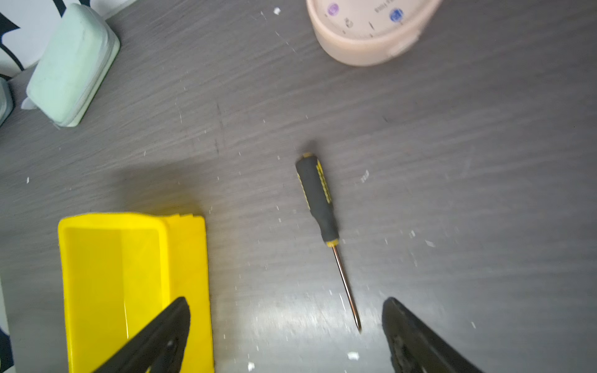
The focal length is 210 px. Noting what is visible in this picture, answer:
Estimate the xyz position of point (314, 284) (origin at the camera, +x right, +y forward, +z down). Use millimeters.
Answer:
(28, 249, 110)

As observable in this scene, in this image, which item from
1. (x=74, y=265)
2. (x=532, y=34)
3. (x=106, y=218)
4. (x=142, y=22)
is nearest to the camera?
(x=532, y=34)

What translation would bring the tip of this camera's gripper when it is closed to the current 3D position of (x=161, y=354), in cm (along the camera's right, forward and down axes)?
(-4.6, -1.8, 0.8)

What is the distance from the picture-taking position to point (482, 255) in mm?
197

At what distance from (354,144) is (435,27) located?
128mm

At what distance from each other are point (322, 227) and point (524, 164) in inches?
7.48

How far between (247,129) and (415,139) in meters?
0.192

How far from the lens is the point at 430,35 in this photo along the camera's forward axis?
0.206 metres

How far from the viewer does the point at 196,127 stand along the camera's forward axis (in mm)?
293

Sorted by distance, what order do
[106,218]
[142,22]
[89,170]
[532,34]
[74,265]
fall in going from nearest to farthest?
[532,34] < [106,218] < [74,265] < [142,22] < [89,170]

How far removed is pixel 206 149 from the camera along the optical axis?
290 millimetres

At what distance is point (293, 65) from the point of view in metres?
0.248

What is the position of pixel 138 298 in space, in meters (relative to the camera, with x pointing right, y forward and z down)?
(-0.237, 0.326, 0.166)

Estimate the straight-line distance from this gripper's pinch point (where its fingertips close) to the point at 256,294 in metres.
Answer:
0.202

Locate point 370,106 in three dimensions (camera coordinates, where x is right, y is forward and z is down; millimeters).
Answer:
(86, 224, -79)

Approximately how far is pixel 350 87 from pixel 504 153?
0.506 ft

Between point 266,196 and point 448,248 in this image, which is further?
point 266,196

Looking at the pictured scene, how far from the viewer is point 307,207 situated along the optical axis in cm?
24.8

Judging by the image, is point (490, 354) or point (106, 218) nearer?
point (490, 354)

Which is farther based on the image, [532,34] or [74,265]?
[74,265]

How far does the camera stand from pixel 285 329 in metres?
0.263

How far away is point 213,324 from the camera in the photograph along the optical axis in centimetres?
29.5

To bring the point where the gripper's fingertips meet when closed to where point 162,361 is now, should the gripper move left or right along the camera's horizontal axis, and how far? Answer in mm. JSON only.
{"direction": "left", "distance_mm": 47}

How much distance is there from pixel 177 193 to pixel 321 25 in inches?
10.69

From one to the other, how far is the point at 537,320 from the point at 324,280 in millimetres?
191

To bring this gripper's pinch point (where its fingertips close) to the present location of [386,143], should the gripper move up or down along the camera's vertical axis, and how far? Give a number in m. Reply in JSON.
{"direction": "up", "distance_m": 0.092}

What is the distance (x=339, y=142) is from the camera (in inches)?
9.22
